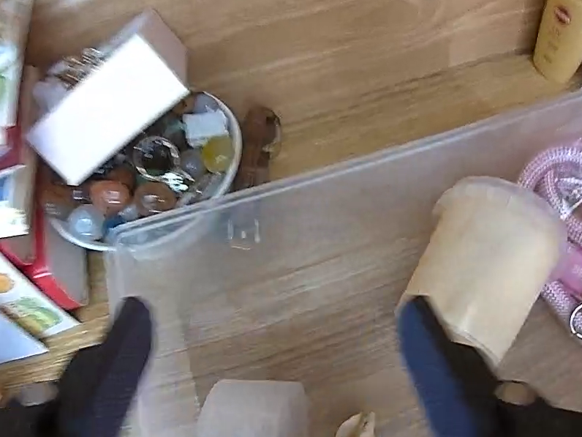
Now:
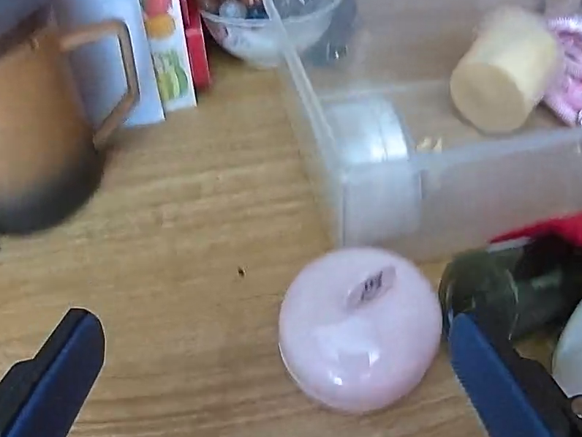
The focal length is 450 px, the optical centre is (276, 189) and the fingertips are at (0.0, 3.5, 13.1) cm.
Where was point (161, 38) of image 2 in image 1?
[3, 292]
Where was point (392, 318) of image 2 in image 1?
out of view
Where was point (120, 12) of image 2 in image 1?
out of view
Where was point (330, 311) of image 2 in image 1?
out of view
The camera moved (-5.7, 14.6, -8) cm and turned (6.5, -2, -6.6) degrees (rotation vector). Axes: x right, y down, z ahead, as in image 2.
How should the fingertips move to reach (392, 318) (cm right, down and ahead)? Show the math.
Match in image 1: out of view, so can't triangulate
Depth by eye ≈ 14.4 cm
Right of the camera ≈ 3.9 cm
Down from the camera ≈ 4.4 cm
Offset = (right, down, depth) - fingertips = (3.9, 4.4, 14.4) - (0.0, 3.5, 13.1) = (3.9, 0.9, 1.3) cm
Would closing now pinch that exact spot? maybe
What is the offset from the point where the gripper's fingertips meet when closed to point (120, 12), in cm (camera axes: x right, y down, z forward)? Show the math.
Match in image 1: out of view, so can't triangulate
Depth by eye ≈ 23.1 cm
Right of the camera ≈ -8.9 cm
Down from the camera ≈ -10.0 cm
Offset = (right, down, depth) - fingertips = (-8.9, -10.0, 23.1) - (0.0, 3.5, 13.1) = (-8.9, -13.5, 10.0) cm
Would closing now pinch that exact spot? no
